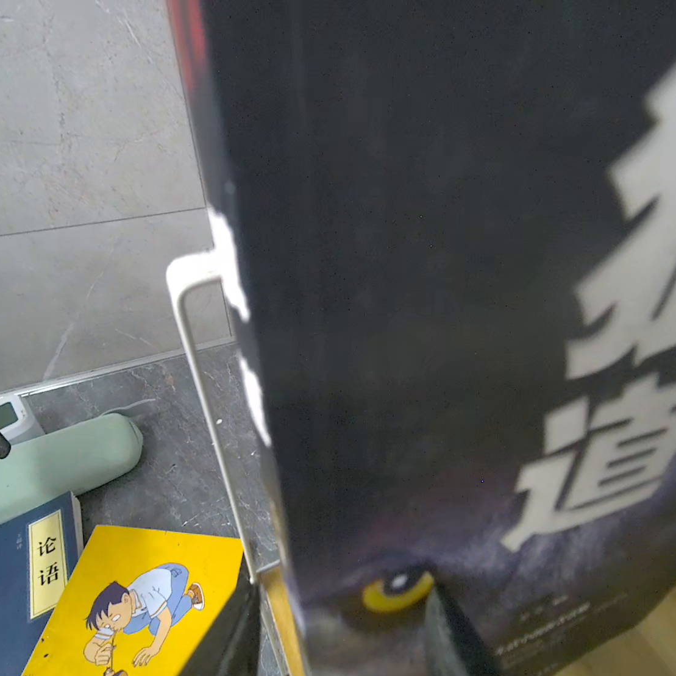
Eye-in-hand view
Prompt: The cartoon boy moves left: farther from gripper? Return a boolean.
Response: true

Prompt: Which vertical direction in image space decreases the gripper's distance from the cartoon boy?
Response: down

Prompt: Does a forward move of 0.08 metres take the gripper's fingertips past the cartoon boy? Return a boolean.
Response: false

